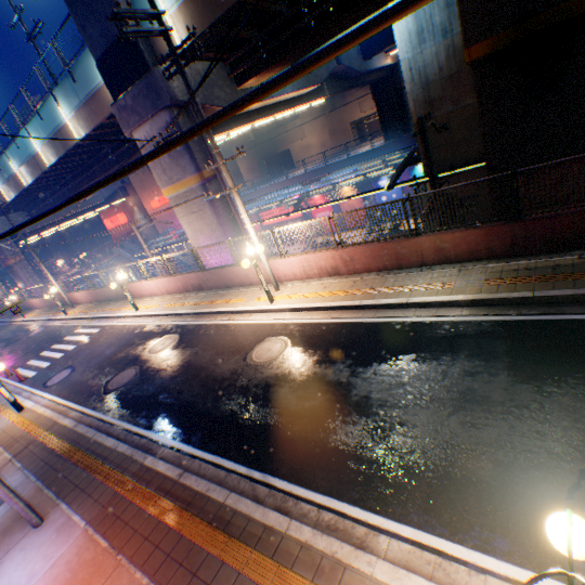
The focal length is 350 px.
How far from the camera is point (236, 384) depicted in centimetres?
937

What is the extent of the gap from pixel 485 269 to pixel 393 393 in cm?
480

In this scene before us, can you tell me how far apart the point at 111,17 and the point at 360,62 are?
79.6ft

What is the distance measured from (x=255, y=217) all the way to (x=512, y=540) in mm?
41881

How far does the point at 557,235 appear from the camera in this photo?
8804 millimetres

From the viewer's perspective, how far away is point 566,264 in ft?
27.8

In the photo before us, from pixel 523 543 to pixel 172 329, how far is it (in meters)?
13.5

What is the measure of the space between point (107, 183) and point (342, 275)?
11101 mm

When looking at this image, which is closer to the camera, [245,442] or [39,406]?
[245,442]

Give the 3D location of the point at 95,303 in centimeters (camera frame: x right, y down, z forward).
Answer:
(-1456, 87, 2489)

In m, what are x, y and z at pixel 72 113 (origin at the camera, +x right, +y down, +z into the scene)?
(-12.16, -9.83, 18.94)

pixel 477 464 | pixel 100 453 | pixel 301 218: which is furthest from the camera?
pixel 301 218

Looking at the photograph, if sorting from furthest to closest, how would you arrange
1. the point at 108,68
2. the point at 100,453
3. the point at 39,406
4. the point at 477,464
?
1. the point at 108,68
2. the point at 39,406
3. the point at 100,453
4. the point at 477,464

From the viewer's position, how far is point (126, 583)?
5.14 metres

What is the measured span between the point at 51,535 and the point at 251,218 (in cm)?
3813

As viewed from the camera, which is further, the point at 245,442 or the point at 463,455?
the point at 245,442

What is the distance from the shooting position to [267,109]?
69.4 feet

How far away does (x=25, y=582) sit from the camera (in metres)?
5.79

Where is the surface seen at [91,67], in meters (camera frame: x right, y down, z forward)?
(-9.58, -10.65, 16.50)

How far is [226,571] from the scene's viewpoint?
4801 millimetres

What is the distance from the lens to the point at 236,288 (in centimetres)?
1582

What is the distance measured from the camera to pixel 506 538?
4.26 metres

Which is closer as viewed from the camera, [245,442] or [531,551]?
[531,551]
